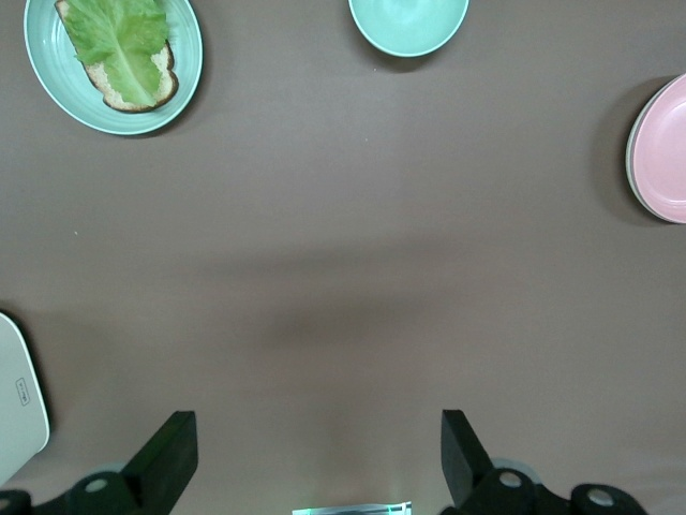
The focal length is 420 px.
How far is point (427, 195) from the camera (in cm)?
55.6
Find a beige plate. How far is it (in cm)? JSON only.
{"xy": [631, 161], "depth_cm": 53.5}
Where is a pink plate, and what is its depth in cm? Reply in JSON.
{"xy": [664, 150], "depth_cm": 54.5}
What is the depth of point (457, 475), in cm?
12.8
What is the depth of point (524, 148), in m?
0.55
